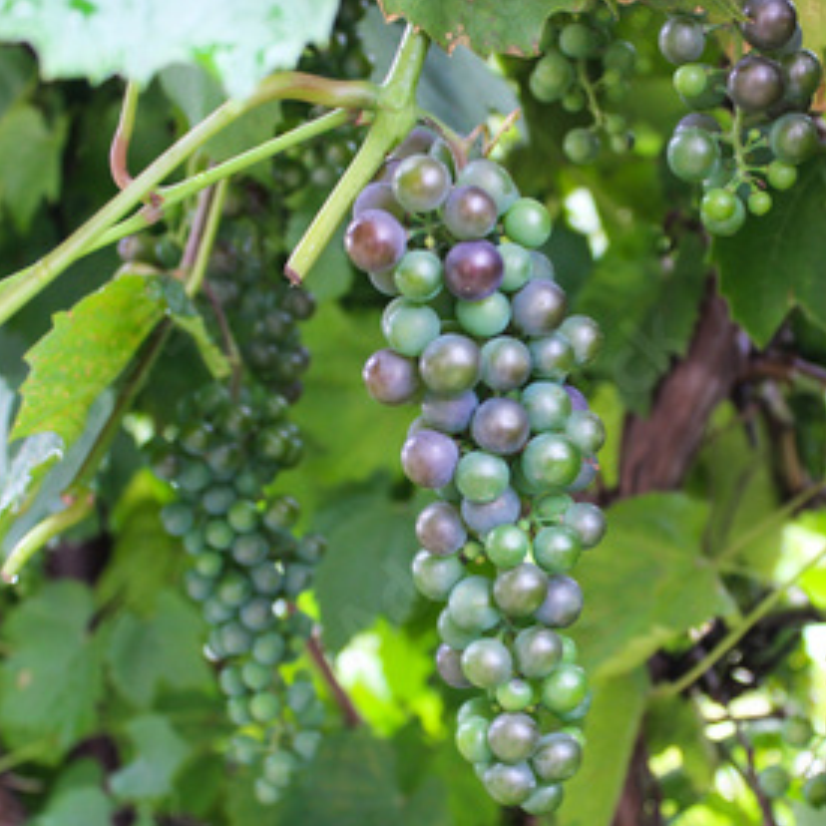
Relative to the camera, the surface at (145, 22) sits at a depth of 41.8 centimeters.
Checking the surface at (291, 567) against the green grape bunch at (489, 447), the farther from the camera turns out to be the surface at (291, 567).
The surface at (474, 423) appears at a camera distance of 43.5 centimeters.
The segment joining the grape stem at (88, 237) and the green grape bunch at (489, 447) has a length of 12.0 centimeters.
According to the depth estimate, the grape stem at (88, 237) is 45.5 centimeters from the camera.
